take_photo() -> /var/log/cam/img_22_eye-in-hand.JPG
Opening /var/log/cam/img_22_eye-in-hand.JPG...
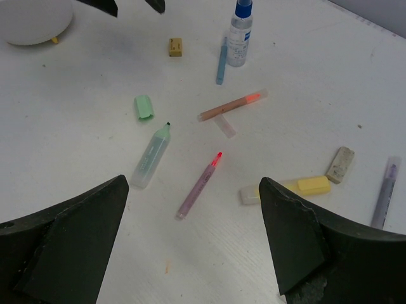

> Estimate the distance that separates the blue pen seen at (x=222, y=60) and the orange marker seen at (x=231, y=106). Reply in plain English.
It comes to 3.8 inches.
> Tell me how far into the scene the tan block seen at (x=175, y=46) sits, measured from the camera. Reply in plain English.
Estimated at 16.9 inches.
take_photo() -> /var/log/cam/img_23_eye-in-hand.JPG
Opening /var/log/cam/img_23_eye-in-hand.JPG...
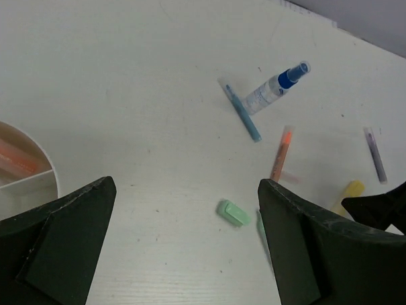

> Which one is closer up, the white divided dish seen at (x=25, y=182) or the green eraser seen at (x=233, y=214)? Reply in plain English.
That's the white divided dish.
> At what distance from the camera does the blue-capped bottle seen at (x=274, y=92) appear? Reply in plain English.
I'd say 14.8 inches.
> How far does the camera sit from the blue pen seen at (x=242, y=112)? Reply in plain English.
17.0 inches.
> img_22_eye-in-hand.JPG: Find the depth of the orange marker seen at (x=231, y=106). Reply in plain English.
Somewhere near 15.1 inches.
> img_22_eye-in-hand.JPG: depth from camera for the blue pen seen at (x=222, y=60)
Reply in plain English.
Around 16.7 inches.
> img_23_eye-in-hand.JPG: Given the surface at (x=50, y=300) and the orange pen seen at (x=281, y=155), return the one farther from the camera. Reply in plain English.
The orange pen seen at (x=281, y=155).
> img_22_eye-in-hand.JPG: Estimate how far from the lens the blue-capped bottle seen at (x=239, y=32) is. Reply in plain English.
14.4 inches or so.
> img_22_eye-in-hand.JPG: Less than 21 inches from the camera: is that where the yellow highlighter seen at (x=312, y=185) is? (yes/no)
yes
